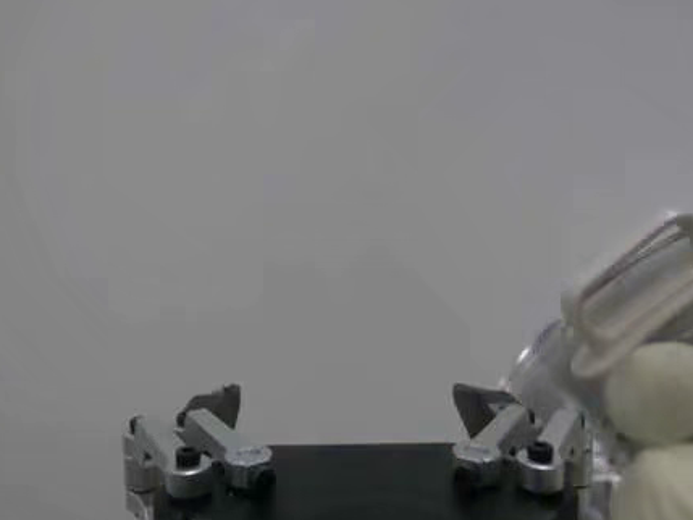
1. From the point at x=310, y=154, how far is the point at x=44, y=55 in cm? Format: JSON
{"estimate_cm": 31.2}
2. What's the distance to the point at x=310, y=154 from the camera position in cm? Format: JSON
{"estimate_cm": 58.4}
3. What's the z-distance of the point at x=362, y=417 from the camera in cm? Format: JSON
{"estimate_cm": 58.4}
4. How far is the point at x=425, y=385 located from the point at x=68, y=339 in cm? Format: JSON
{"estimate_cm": 39.1}
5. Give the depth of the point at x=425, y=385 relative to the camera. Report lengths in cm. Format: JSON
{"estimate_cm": 59.1}
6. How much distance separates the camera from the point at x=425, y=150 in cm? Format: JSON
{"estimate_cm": 59.5}
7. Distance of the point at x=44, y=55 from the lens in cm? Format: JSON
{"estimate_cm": 56.6}
